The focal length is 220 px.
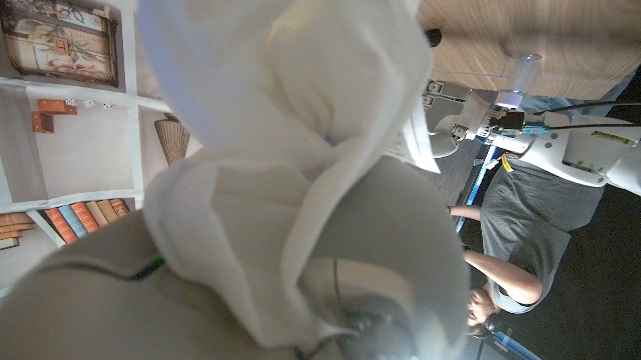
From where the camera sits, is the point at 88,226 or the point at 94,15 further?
the point at 88,226

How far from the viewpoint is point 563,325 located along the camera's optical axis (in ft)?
4.281

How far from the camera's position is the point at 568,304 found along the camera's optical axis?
1.283 meters

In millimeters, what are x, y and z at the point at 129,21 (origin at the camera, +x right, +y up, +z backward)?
(-356, 289, -424)

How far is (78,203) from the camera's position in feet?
1.536

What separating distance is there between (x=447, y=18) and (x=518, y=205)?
102.1 cm

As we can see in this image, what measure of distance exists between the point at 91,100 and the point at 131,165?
5.36 inches

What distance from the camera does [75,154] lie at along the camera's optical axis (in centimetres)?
44.2

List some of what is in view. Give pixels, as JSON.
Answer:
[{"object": "napkin", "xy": [290, 171]}]

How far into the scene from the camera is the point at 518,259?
0.997m

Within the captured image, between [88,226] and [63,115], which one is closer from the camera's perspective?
[63,115]

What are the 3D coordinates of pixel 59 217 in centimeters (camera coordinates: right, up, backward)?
(-52.2, -6.1, -45.2)

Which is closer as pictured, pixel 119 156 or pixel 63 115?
pixel 63 115

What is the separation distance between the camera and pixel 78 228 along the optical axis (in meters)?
0.481

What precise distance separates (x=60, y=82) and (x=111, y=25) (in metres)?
0.131

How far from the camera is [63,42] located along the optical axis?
1.264ft

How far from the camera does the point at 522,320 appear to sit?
147.1cm

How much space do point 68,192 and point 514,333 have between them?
232.5 cm
